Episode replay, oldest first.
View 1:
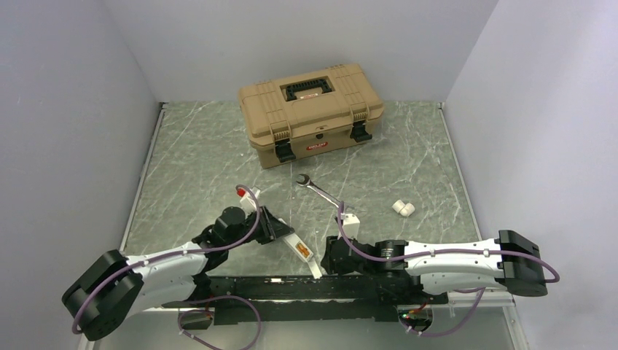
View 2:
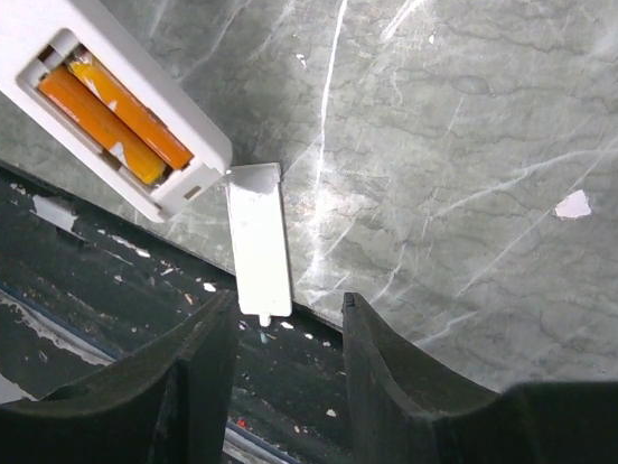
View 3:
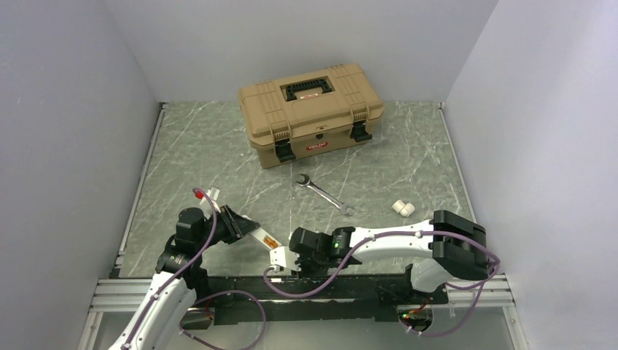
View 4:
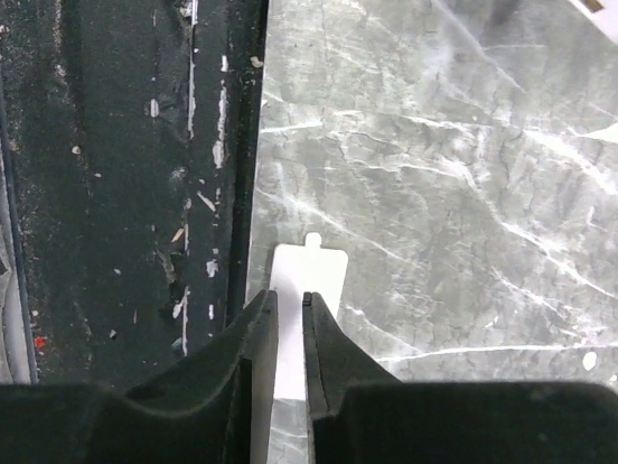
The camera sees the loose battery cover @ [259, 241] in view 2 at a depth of 20 cm.
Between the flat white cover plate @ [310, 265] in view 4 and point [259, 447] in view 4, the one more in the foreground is point [259, 447] in view 4.
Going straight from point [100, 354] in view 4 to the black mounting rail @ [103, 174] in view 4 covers 7 cm.
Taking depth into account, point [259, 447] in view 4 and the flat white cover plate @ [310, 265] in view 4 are 7 cm apart.
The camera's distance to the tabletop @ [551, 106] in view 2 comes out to 15 cm.
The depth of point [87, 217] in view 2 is 23 cm.
